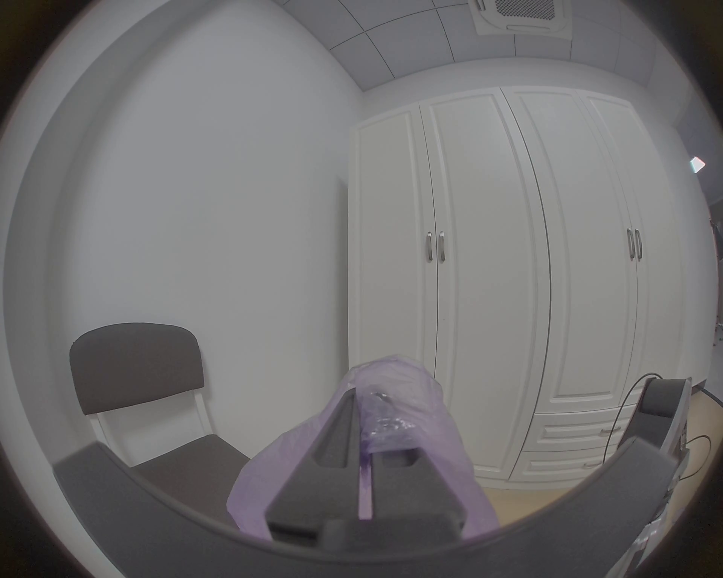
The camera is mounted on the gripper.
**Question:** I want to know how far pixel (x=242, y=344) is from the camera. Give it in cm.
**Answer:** About 64.1 cm

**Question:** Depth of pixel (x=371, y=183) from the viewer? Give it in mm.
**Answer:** About 815 mm

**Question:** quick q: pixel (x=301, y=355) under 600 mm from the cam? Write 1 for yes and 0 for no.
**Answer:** 0

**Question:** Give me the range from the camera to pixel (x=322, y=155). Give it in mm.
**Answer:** About 959 mm

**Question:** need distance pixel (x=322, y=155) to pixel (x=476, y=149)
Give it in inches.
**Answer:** About 31.4 in

